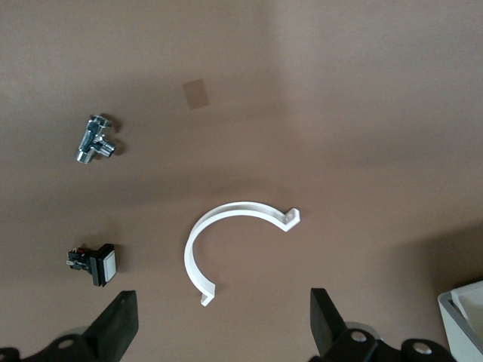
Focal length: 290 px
The white curved clip at 206,221 within 10cm of the fingers' ends?
No.
